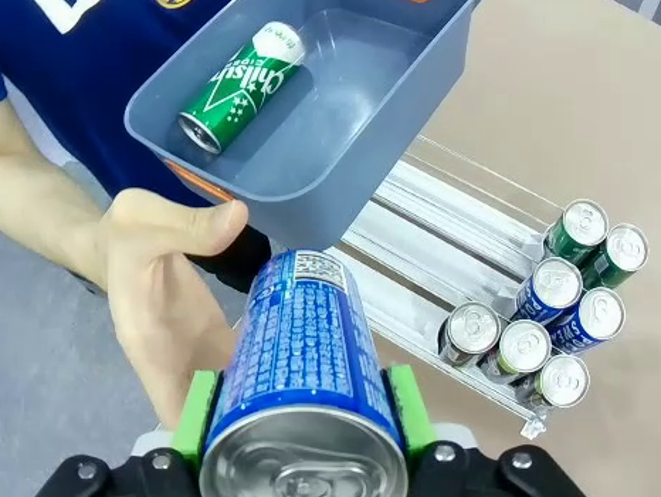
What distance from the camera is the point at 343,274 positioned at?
0.209m

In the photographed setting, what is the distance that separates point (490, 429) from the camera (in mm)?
554

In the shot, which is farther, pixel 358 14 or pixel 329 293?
pixel 358 14

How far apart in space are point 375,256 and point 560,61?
44.6 cm

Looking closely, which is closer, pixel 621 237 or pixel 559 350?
pixel 621 237

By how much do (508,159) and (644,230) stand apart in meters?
0.219

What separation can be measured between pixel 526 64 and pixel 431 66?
1.373 ft

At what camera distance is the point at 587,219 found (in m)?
0.484

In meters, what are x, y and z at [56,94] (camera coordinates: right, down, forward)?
(-0.291, -0.163, 0.473)

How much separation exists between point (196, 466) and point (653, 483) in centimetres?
62.3

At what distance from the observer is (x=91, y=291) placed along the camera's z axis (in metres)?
1.659

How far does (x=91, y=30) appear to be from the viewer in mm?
446

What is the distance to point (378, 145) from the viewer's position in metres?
0.393

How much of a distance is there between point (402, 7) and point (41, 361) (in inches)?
65.72

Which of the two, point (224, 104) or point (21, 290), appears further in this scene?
point (21, 290)

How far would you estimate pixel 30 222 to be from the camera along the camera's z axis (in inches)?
13.96

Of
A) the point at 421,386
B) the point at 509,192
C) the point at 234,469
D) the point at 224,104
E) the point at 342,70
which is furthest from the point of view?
the point at 509,192

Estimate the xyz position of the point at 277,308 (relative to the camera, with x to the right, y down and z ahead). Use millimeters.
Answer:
(-18, 20, 170)

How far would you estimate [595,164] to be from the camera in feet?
2.155

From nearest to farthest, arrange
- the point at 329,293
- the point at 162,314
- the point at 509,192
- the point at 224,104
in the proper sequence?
the point at 329,293, the point at 162,314, the point at 224,104, the point at 509,192

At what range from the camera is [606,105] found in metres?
0.688

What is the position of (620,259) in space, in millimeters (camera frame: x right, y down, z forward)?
(295, 12, 463)

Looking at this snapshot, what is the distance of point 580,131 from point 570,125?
0.056ft
